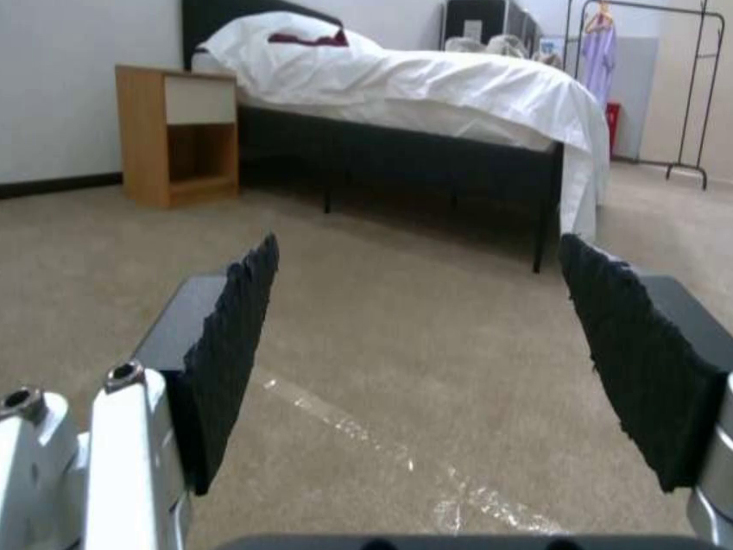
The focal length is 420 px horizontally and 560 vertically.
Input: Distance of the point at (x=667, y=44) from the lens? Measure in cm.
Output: Close to 473.2 cm.
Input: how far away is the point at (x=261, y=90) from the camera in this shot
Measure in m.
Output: Maybe 2.011 m.
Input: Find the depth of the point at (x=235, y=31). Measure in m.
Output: The depth is 2.120 m.
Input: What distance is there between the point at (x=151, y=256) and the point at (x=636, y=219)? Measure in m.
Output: Close to 2.537 m.
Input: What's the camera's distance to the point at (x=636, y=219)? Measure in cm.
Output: 242.2 cm, roughly.
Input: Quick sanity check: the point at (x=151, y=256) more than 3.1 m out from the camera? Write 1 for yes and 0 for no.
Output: 0
